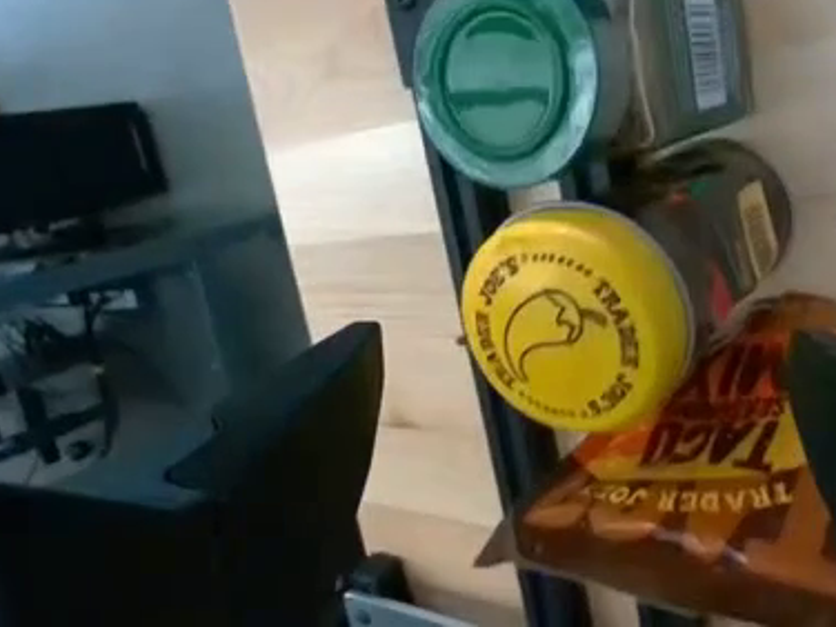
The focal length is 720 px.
A gripper closing on the yellow lid needs an opening of about 4.7 cm.
Along the camera's viewing axis, the green-lidded jar at pixel <572, 63> is 13.6 cm out.
